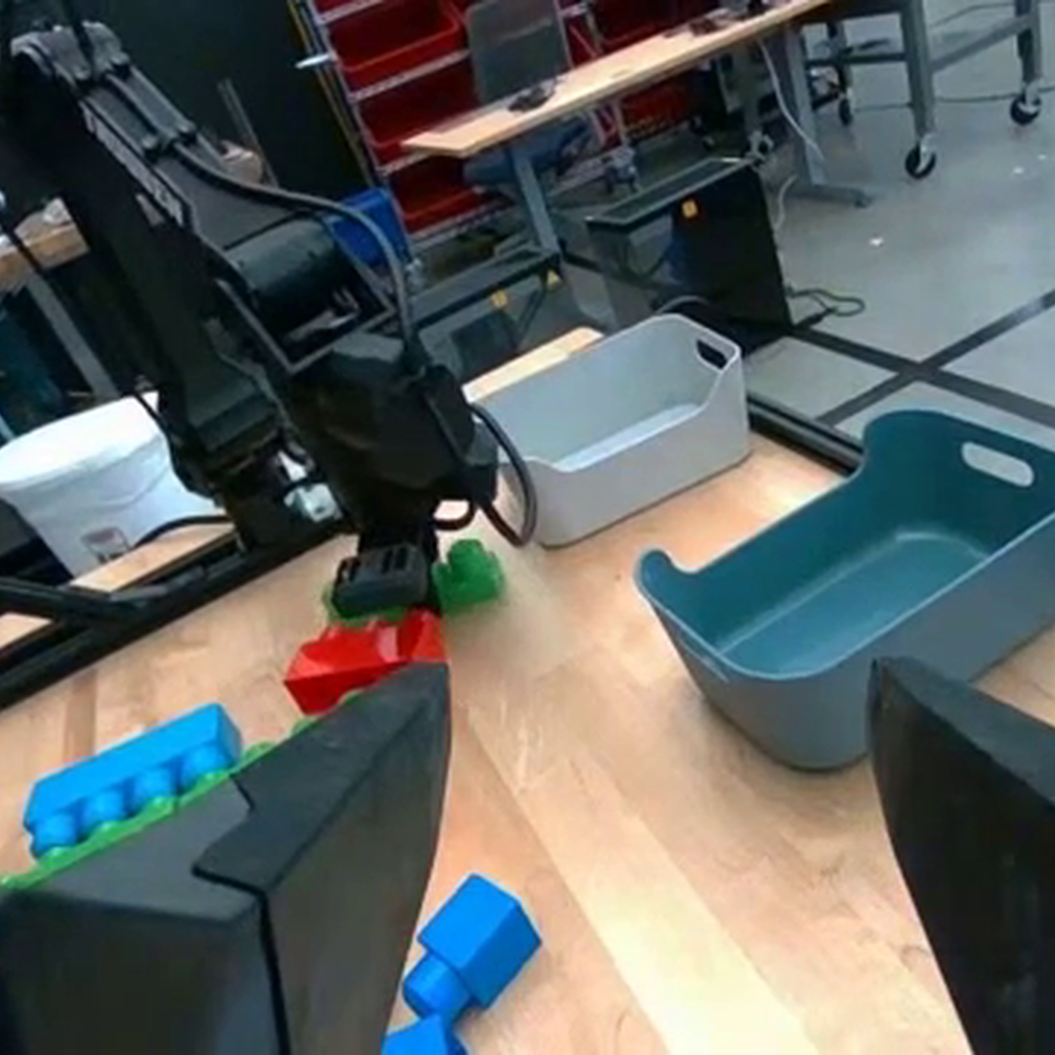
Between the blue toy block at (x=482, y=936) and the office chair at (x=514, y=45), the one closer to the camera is the blue toy block.
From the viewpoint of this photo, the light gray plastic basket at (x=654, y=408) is 78.2 centimetres away.
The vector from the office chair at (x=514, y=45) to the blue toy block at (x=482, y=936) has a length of 411.6 centimetres.
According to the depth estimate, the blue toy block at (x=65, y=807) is 55.3 centimetres from the camera.
